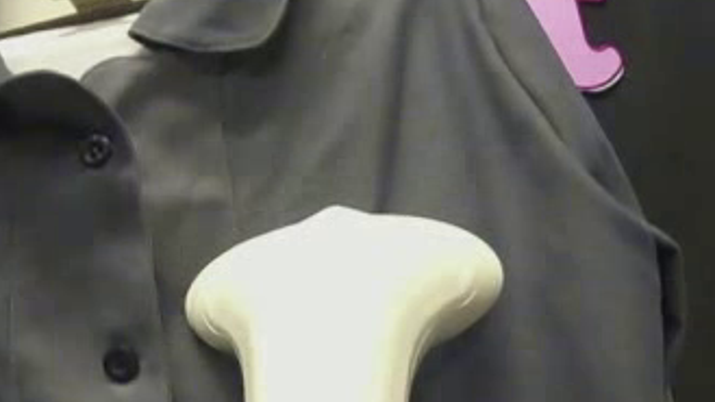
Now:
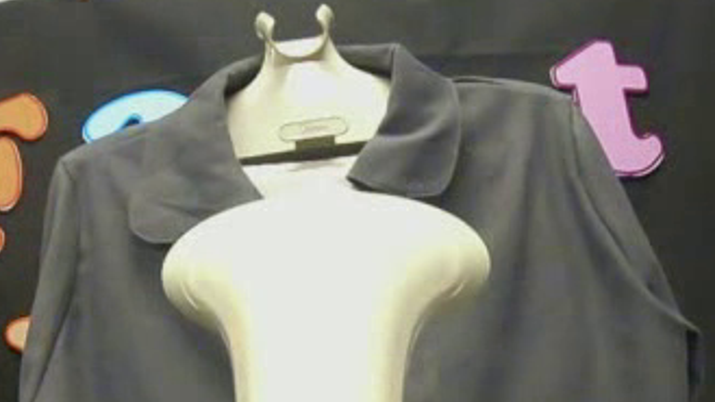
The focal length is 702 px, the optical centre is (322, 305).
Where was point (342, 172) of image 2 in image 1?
[124, 29]
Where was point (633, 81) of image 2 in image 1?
out of view
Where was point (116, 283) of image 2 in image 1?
out of view
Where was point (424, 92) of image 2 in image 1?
out of view
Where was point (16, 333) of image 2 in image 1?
out of view
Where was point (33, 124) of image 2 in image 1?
out of view
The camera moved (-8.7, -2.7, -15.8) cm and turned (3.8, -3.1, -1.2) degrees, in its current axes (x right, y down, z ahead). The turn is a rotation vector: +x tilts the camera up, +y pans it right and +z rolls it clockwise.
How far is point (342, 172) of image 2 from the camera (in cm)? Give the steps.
Match in image 1: (124, 29)
Lens distortion: too large to triangulate
Estimated depth ≈ 46.5 cm
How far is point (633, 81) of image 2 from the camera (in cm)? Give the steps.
Match in image 1: out of view, so can't triangulate
Estimated depth ≈ 106.9 cm
